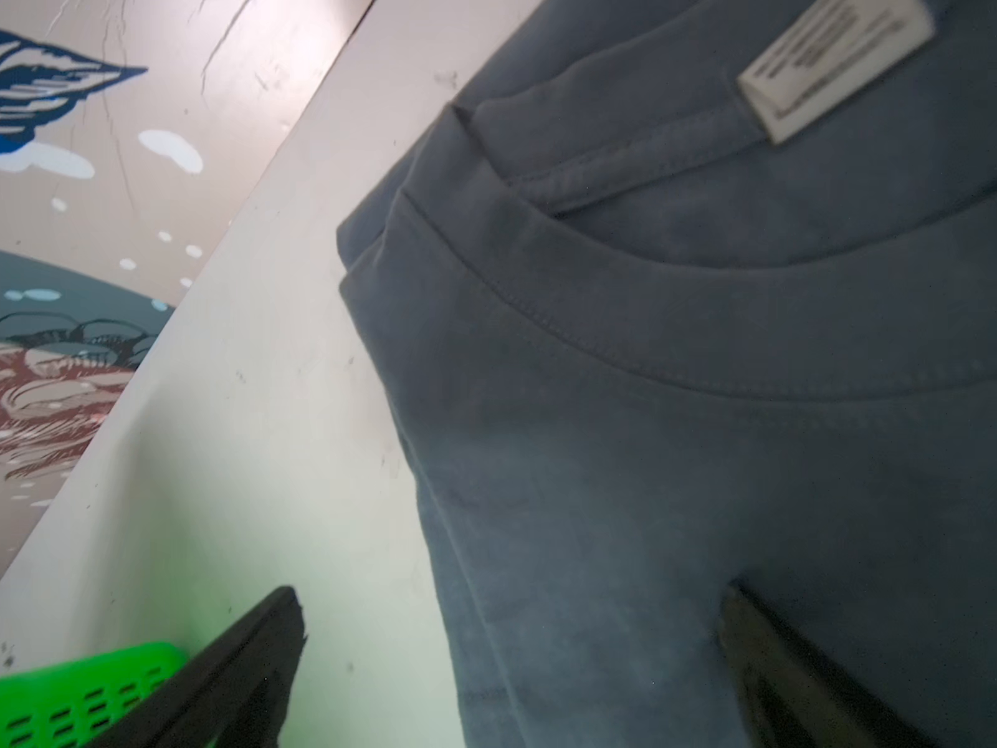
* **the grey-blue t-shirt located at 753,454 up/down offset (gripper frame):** up: 3.1 centimetres
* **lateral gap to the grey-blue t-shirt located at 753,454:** right: 5.3 centimetres
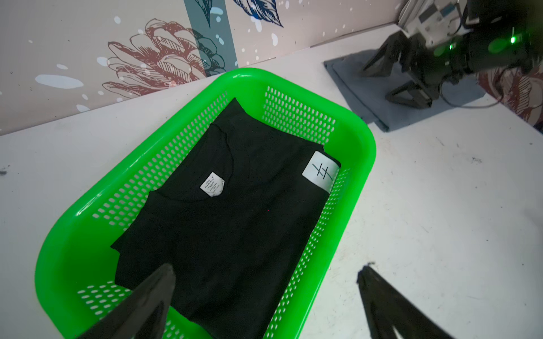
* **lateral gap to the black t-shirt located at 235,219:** left: 4.8 centimetres
